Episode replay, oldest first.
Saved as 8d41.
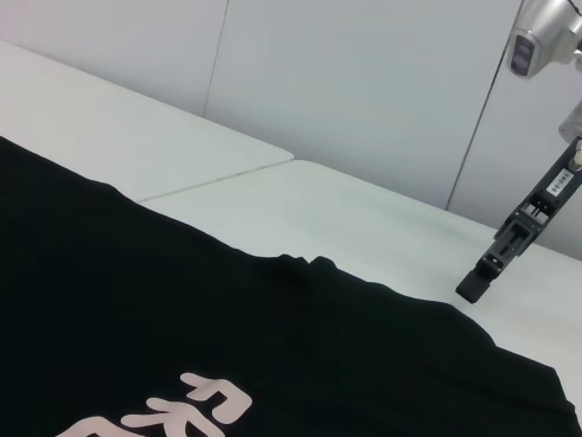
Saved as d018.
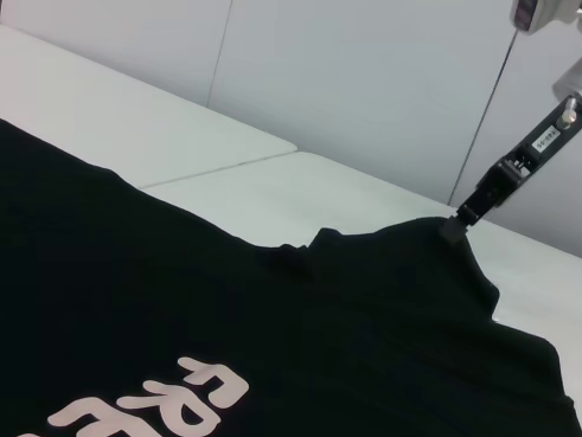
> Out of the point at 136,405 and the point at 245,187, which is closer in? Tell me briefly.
The point at 136,405, it seems.
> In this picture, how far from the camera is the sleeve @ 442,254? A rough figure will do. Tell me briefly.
It's roughly 0.59 m from the lens.
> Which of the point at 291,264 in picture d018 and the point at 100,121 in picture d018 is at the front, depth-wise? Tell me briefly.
The point at 291,264 in picture d018 is nearer the lens.
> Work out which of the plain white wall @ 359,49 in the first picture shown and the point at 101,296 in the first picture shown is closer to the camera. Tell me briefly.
The point at 101,296 in the first picture shown is nearer the lens.
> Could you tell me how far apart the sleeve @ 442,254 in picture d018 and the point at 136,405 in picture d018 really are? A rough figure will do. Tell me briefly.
~0.32 m
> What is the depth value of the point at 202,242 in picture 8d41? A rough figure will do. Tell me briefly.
Depth: 0.56 m.
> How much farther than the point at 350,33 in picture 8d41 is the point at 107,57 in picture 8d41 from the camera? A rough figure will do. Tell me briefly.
Around 0.14 m, I think.
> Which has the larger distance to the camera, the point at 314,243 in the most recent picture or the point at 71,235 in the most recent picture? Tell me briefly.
That's the point at 314,243 in the most recent picture.
